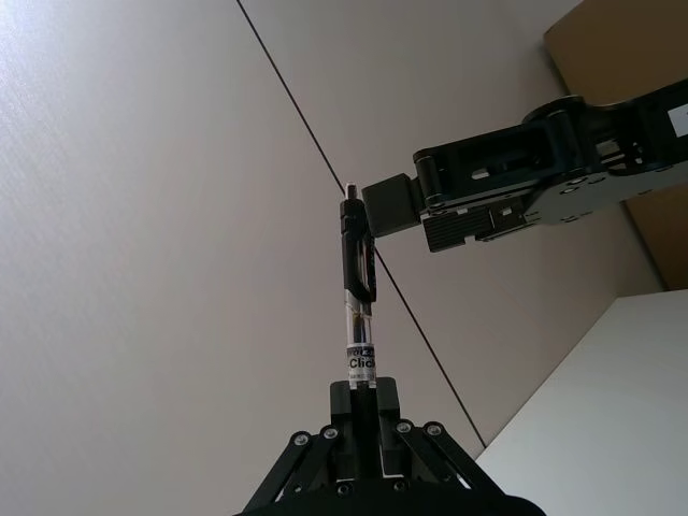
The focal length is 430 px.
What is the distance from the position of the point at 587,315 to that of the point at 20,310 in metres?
0.806

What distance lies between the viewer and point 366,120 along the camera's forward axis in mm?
614

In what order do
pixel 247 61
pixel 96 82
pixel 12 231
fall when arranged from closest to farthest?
1. pixel 12 231
2. pixel 96 82
3. pixel 247 61

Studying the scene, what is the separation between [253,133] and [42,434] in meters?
0.380

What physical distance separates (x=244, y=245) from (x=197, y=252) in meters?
0.054

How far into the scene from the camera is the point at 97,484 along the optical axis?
379 mm

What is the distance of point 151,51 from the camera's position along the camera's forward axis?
1.626 feet

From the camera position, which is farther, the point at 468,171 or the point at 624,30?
the point at 624,30

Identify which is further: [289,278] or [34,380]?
[289,278]

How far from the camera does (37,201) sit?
40.9 centimetres

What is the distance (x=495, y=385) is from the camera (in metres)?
0.614

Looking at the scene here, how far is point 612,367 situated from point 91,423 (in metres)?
0.662

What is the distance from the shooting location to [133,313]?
42.5 cm

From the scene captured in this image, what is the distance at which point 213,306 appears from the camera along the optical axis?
462mm

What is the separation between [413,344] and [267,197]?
271 mm

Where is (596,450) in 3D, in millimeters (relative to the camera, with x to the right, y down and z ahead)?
(288, 229, 482)

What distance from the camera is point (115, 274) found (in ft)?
1.398

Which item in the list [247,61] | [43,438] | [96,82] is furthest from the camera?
[247,61]

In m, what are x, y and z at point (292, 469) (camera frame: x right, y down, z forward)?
(-0.018, 0.076, 0.148)

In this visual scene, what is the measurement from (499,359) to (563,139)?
22.07 inches

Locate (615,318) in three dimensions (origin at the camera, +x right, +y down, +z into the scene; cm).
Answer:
(46.7, 11.6, 72.7)

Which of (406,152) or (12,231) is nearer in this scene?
(12,231)

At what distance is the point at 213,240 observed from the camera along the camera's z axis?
47.9 cm
